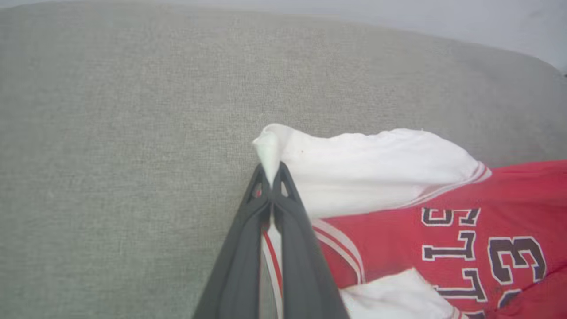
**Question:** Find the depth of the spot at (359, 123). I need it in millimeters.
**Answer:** around 240 millimeters

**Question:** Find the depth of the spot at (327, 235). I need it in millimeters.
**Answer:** around 182 millimeters

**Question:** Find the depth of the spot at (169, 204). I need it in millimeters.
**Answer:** around 173 millimeters

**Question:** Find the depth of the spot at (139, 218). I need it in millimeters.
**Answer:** around 165 millimeters

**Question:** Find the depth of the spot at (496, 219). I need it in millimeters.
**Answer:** around 220 millimeters

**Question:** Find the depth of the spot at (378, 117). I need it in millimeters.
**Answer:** around 249 millimeters

